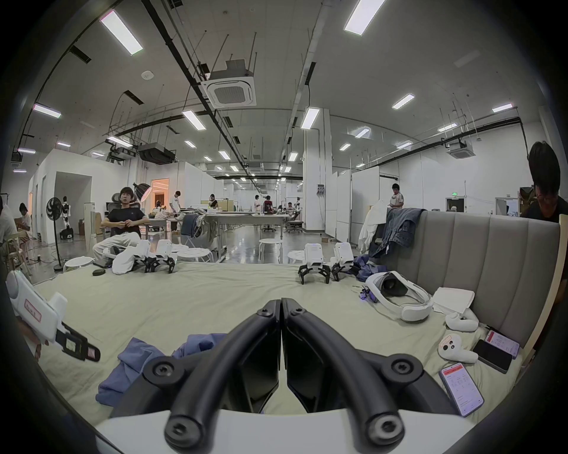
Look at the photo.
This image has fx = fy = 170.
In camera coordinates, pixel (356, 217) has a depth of 370 cm.
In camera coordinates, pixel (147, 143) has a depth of 469 cm.
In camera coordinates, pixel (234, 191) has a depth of 738 cm.
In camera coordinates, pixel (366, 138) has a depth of 665 cm.
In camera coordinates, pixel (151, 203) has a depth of 580 cm.
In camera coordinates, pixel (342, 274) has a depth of 86 cm.
